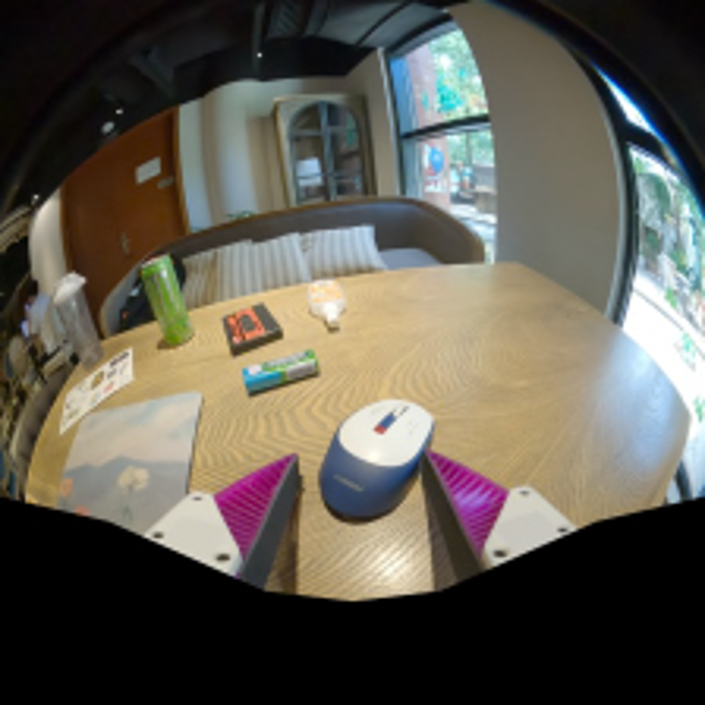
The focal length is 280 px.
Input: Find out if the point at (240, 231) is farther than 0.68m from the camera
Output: yes
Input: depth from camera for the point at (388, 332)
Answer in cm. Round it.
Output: around 37cm
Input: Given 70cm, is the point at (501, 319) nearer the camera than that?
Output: yes
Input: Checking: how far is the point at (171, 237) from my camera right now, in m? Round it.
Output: around 2.26m
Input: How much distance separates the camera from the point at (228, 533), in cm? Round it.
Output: around 7cm
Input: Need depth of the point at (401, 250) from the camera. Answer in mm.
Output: around 1284mm
